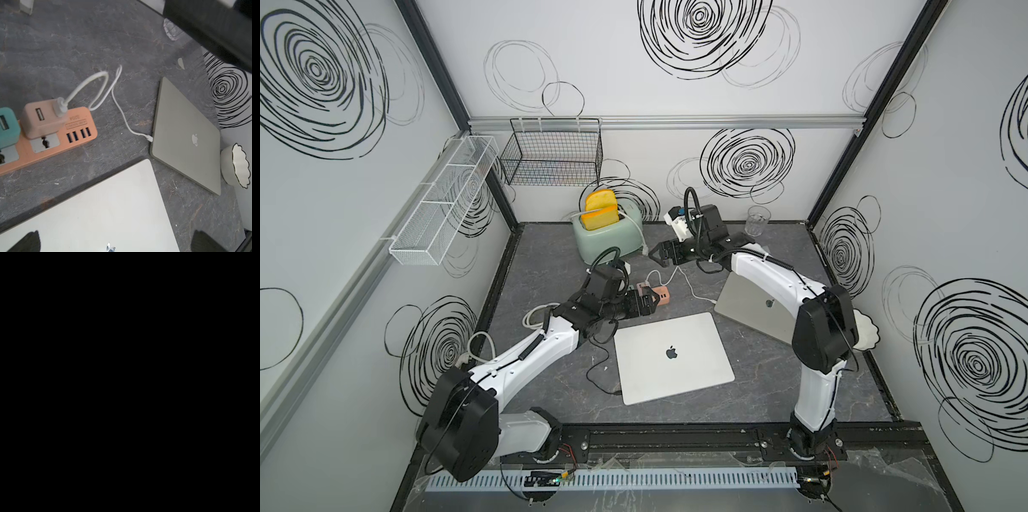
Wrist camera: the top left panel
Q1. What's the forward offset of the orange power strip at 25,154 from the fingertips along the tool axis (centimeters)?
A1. approx. 10.1 centimeters

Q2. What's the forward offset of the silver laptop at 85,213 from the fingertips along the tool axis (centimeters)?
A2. approx. 10.6 centimeters

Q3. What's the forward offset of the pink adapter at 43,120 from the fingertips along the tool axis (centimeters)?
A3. approx. 9.3 centimeters

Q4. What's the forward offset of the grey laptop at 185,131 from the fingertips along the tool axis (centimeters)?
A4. approx. 34.8 centimeters

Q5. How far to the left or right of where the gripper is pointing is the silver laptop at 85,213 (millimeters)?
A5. left by 42 millimeters

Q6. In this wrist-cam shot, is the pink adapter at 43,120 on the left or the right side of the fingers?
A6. left

